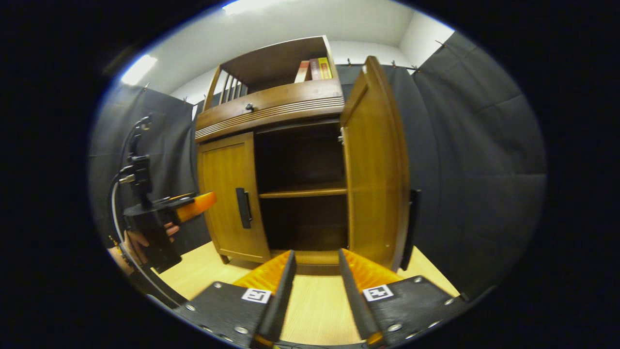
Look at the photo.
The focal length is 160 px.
the spot at (193, 152) z-depth: 1056 millimetres
the spot at (265, 257)–the spot at (413, 103) distance: 1358 millimetres
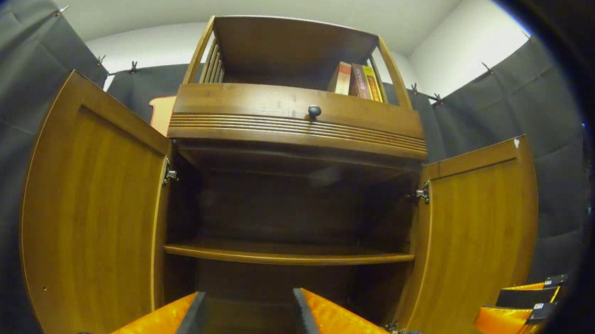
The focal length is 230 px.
the spot at (368, 76) z-depth: 708 millimetres
the spot at (379, 199)–the spot at (318, 317) distance: 622 millimetres
